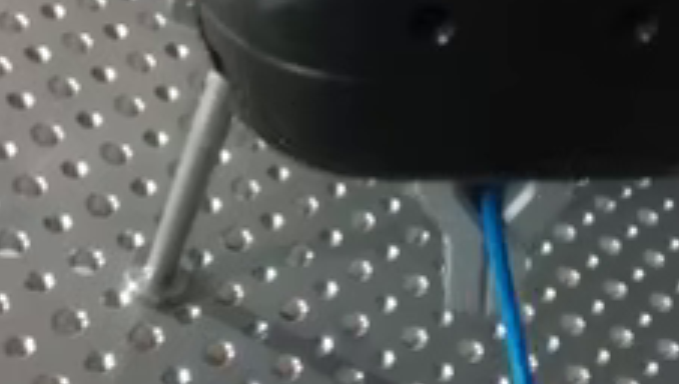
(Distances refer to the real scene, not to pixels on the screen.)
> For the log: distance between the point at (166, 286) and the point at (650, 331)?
about 17.3 centimetres
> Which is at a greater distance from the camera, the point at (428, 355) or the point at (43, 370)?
the point at (428, 355)
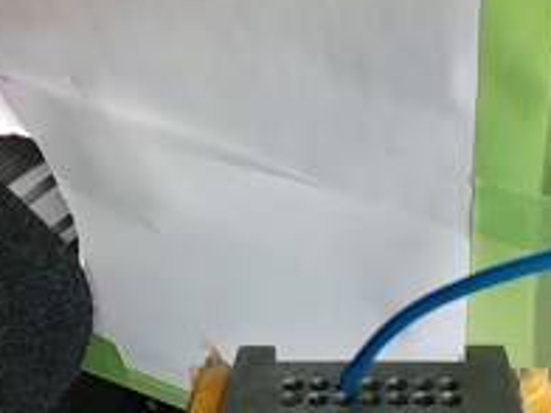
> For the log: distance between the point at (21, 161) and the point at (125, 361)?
about 13.4 centimetres
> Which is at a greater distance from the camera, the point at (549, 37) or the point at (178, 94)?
the point at (178, 94)
